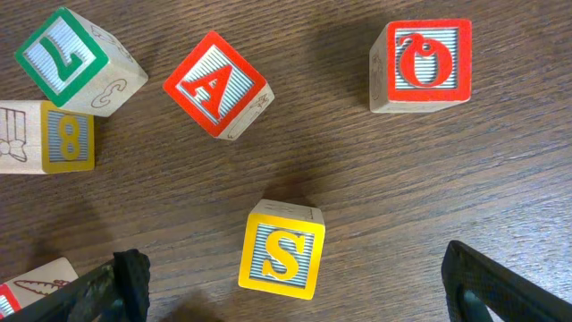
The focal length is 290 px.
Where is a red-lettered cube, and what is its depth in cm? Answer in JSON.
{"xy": [215, 85], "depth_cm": 11.4}
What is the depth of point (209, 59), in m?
0.114
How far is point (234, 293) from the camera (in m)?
0.147
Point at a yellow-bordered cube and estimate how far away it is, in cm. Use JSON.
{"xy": [284, 224], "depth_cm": 11.1}
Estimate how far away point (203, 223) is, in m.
0.147
